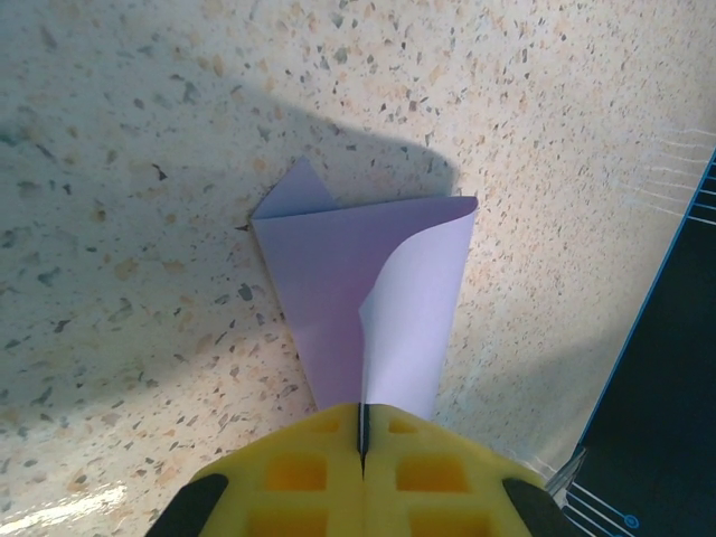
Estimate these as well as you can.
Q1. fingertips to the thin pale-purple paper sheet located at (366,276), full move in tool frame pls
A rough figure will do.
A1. 0 millimeters right; 18 millimeters up; 35 millimeters forward.

